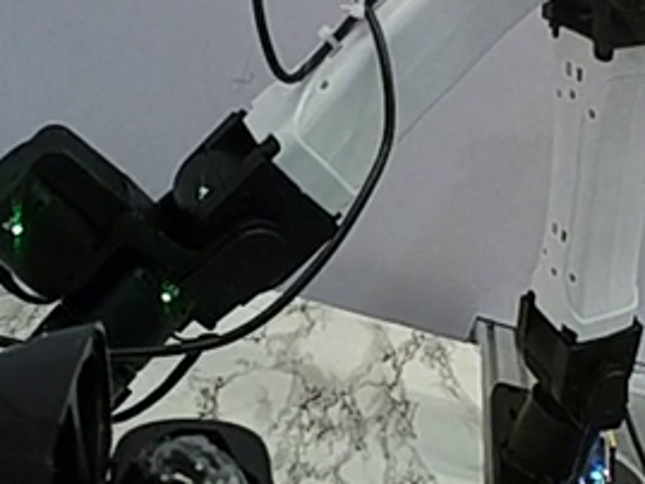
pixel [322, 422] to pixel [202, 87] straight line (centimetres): 33.9
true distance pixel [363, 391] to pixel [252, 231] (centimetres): 30.6
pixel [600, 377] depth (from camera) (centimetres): 50.7
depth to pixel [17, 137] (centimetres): 79.6
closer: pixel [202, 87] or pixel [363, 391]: pixel [363, 391]
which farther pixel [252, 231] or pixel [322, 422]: pixel [322, 422]
